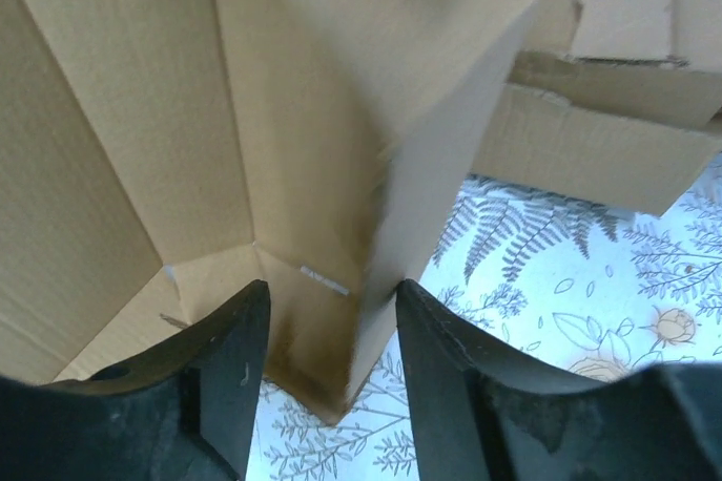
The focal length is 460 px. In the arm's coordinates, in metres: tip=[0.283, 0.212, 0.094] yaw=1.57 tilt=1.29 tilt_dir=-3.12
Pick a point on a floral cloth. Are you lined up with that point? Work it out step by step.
Floral cloth: at (613, 292)
Spot straight below the gripper: (344, 340)
Offset right in the image ~ 0.140 m
Offset up in the image ~ 0.023 m
Image right, in the arm's axes = (cos(yaw), sin(yaw)) = (cos(1.57), sin(1.57)) = (0.001, 1.000)
Image up, in the arm's axes = (-sin(yaw), cos(yaw)) = (-1.000, 0.001)
Move = offset right * image right + offset up * image up = 0.140 * (0.001, 1.000) + 0.023 * (-1.000, 0.001) = (-0.023, 0.140) m
Target = tip + move = (0.283, 0.212) + (-0.023, 0.140) = (0.260, 0.352) m
Length of the move = sqrt((-0.023)**2 + 0.140**2) = 0.142 m
Lined up (within 0.02 m)? 0.142 >= 0.02, so no
